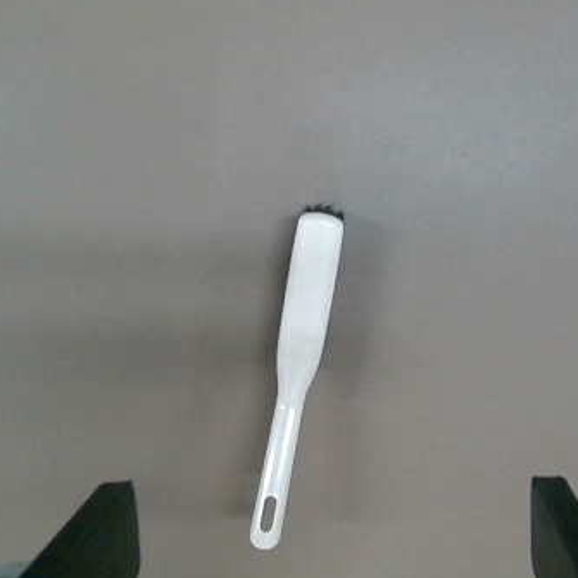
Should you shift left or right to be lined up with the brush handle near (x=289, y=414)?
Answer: left
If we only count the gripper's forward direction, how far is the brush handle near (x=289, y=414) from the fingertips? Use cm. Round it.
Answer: 38
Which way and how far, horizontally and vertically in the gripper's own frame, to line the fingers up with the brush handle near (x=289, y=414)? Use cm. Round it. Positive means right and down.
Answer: (-6, 12)
